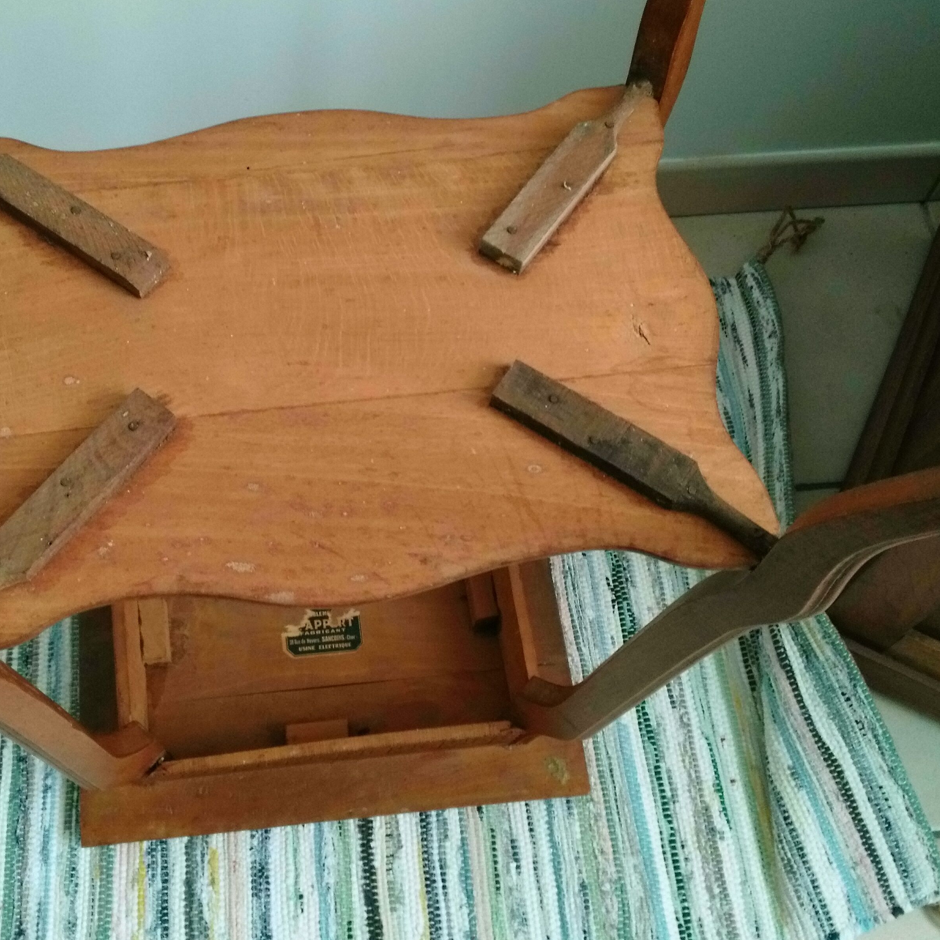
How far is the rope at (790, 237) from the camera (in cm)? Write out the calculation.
Endpoints: (793, 207), (758, 263)
Actual size: about 6.3 cm
Size in the image = sqrt((793 - 758)^2 + (263 - 207)^2) = 66 px
Focal length: about 1330 px
Depth = focal length * actual size / size in the image = 1330 * 6.3 / 66 = 127.0 cm
